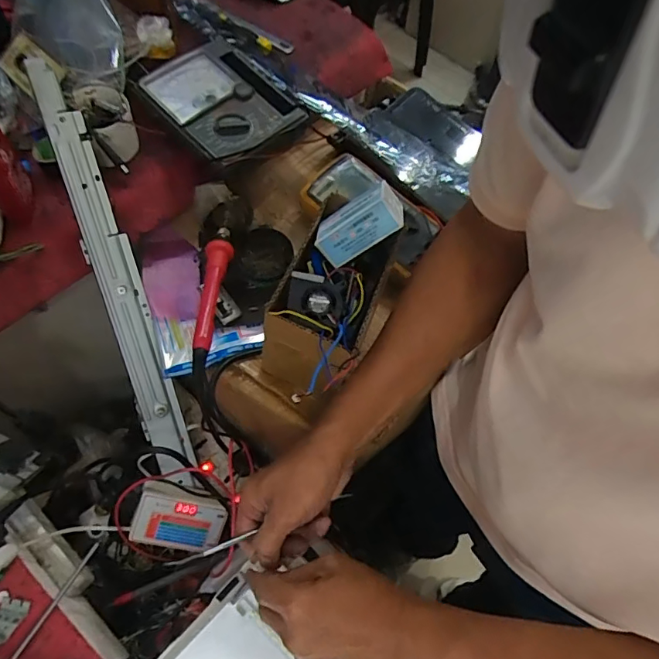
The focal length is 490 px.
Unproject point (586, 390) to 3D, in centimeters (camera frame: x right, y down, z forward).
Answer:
(14.2, 3.4, 27.9)

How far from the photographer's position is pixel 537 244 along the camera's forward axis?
27.6 cm

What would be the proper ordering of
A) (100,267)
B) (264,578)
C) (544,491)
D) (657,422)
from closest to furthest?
(657,422)
(544,491)
(264,578)
(100,267)

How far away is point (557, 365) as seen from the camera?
294 millimetres

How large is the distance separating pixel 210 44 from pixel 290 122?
14.7 cm

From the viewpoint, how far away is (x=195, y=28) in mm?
621

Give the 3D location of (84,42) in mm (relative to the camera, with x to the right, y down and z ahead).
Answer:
(-253, -296, 507)

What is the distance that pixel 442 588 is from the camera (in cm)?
112.6

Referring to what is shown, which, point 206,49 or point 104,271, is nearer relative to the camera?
point 104,271

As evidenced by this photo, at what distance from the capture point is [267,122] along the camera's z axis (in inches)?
21.10

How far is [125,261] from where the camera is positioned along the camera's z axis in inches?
19.35

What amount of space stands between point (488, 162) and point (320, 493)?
0.883ft

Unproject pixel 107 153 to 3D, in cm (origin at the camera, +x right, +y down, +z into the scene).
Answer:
(-22.3, -17.5, 49.0)

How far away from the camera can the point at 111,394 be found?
745 mm

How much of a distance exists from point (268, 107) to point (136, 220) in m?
0.188

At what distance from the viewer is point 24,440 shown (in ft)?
1.526

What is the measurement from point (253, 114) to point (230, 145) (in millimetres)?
48

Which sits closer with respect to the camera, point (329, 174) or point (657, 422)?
point (657, 422)

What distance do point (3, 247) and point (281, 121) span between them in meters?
0.306

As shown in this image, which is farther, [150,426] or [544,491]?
[150,426]

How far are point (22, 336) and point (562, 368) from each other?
52.5 centimetres

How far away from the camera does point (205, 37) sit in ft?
1.972

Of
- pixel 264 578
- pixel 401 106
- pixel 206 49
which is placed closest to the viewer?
pixel 264 578
